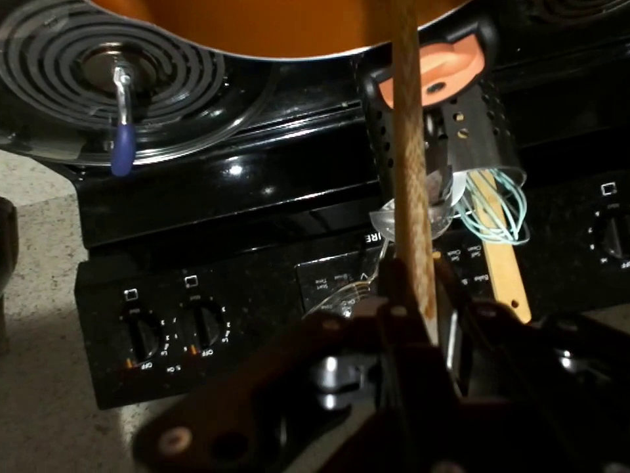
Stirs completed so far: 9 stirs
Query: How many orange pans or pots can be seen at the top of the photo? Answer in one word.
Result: One
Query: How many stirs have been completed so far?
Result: So far, 9 stirs have been completed.
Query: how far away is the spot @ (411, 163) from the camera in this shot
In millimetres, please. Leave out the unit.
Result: 170
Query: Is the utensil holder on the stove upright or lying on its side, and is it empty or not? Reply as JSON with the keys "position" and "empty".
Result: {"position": "on its side", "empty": false}
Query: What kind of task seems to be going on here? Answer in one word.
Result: Cooking
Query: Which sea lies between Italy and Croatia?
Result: The Adriatic Sea
